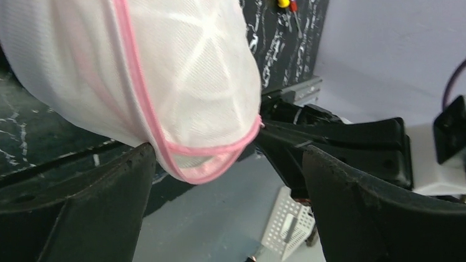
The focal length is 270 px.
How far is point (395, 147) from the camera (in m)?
0.21
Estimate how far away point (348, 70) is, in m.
0.74
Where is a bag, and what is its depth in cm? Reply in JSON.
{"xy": [121, 32], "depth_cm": 13.1}
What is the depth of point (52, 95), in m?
0.16
